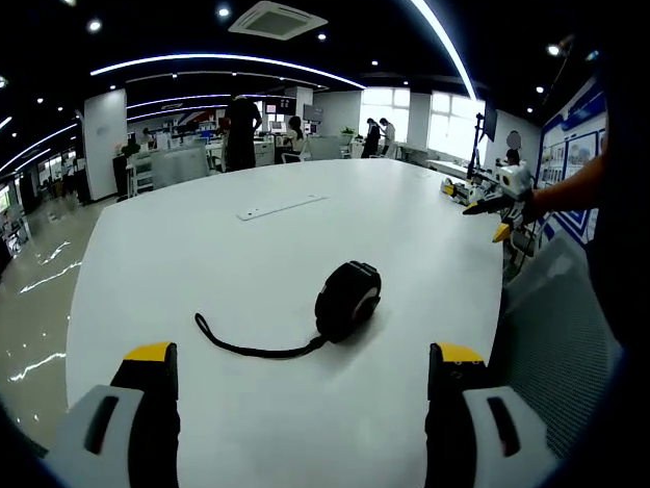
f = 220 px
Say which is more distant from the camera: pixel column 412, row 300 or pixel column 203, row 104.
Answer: That's pixel column 203, row 104.
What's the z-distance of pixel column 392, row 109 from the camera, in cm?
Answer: 547.9 cm, roughly.
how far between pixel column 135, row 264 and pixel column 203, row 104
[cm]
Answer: About 720.4 cm, straight-line.
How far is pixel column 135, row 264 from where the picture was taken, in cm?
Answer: Looks like 31.7 cm.
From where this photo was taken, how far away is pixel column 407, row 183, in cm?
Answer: About 109.5 cm from the camera.
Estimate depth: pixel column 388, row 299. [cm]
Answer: 31.9 cm from the camera.
